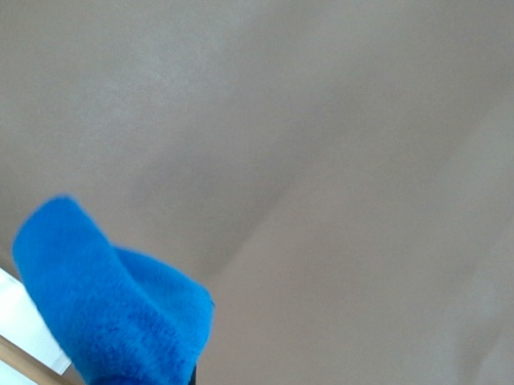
**Question:** 0.029 meters of clearance, enough for the towel? Return a boolean.
**Answer:** False

**Question:** distance from camera to the towel?
**Answer:** Roughly 0.128 meters

**Question:** Looking at this picture, how long is the towel?
**Answer:** Roughly 0.079 meters

